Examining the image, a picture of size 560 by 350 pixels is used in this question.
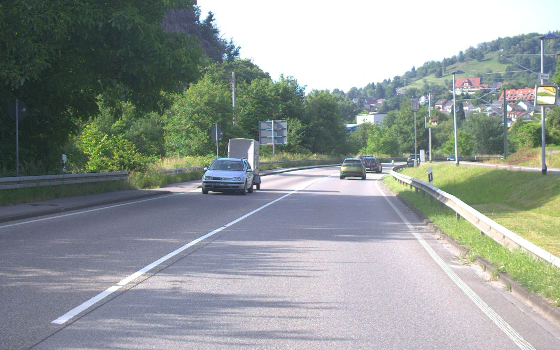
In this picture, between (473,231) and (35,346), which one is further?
(473,231)

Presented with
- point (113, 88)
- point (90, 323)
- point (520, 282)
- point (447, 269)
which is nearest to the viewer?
point (90, 323)

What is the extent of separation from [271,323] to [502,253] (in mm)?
6532

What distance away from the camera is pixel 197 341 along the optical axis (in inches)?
333

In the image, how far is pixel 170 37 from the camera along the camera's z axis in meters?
35.2

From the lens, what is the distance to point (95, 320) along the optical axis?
30.4 feet

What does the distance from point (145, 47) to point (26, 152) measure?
17.1 feet

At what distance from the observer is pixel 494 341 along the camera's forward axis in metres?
8.63

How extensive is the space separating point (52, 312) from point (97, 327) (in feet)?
3.33

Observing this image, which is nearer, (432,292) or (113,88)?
(432,292)

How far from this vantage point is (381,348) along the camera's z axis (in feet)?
27.1

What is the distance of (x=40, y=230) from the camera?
64.9 feet

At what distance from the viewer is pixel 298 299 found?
11.1 meters

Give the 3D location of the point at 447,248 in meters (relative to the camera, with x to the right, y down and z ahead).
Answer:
(2.99, 1.36, 17.65)

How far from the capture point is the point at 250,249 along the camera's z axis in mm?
16888

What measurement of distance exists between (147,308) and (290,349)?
2.44 metres

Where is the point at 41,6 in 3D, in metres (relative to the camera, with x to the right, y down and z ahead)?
(-6.41, -4.44, 27.11)

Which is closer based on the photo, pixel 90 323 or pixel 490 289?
pixel 90 323

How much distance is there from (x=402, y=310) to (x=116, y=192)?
25474 mm

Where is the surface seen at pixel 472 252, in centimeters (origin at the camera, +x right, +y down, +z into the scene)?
(306, 127, 1577)

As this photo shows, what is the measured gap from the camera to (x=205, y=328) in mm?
9015

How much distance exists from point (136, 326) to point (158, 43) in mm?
22270

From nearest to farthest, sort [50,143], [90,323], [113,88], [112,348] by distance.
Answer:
1. [112,348]
2. [90,323]
3. [50,143]
4. [113,88]
